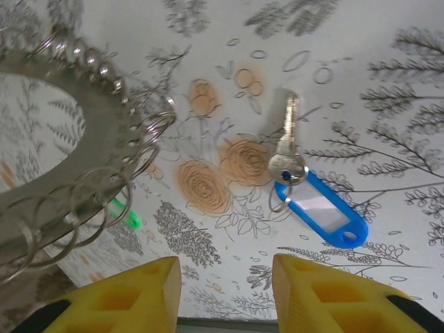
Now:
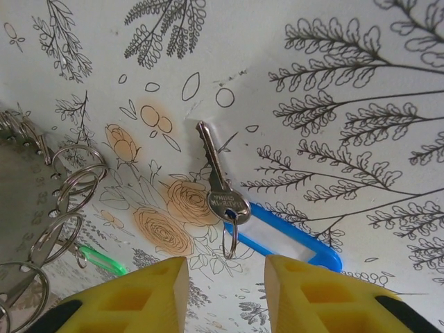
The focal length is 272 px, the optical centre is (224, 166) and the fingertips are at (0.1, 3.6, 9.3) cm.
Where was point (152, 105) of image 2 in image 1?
[251, 70]
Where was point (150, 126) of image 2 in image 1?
[240, 87]
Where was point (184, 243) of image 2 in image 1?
[221, 201]
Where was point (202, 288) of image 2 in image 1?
[218, 248]
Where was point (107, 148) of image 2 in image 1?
[184, 100]
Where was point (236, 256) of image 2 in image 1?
[269, 218]
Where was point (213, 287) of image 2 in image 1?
[230, 248]
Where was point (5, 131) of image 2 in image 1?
[86, 66]
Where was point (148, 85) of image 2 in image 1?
[255, 52]
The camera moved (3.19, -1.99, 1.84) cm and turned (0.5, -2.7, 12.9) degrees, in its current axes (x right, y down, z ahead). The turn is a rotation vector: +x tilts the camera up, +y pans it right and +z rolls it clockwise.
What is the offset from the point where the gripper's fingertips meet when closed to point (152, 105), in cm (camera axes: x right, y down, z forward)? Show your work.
Match in image 1: (251, 70)
Lens distortion: small
With the camera's turn undone = (251, 70) rotated by (-0.5, 2.7, -12.9) degrees = (242, 67)
Parallax in x = 242 - 152 = 90 px
Pixels from centre = 242 - 224 = 18 px
Depth = (focal length × move right - pixels from centre × move ahead) / parallax = (272 × 3.19 - 18 × 1.84) / 90 = (867.68 - 33.12) / 90 = 834.56 / 90 = 9.3 cm
Right of the camera = (x - centre x) × depth / focal length = (152 - 224) × 9.3 / 272 = -2.5 cm
Down from the camera = (y - centre y) × depth / focal length = (105 - 166) × 9.3 / 272 = -2.1 cm
From the fingertips = (right, down, depth) - fingertips = (-2.5, -2.1, 9.3) - (0.1, 3.6, 9.3) = (-2.6, -5.7, 0.0) cm
Between the fingers? no
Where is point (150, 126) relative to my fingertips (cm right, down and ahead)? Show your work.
Match in image 1: (240, 87)
Lens distortion: small
With the camera's turn undone = (240, 87) rotated by (-0.5, 2.7, -12.9) degrees = (235, 86)
Parallax in x = 235 - 150 = 85 px
Pixels from centre = 235 - 224 = 11 px
Depth = (focal length × move right - pixels from centre × move ahead) / parallax = (272 × 3.19 - 11 × 1.84) / 85 = (867.68 - 20.24) / 85 = 847.44 / 85 = 10.0 cm
Right of the camera = (x - centre x) × depth / focal length = (150 - 224) × 10.0 / 272 = -2.7 cm
Down from the camera = (y - centre y) × depth / focal length = (126 - 166) × 10.0 / 272 = -1.5 cm
From the fingertips = (right, down, depth) - fingertips = (-2.7, -1.5, 10.0) - (0.1, 3.6, 9.3) = (-2.8, -5.1, 0.7) cm
Between the fingers? no
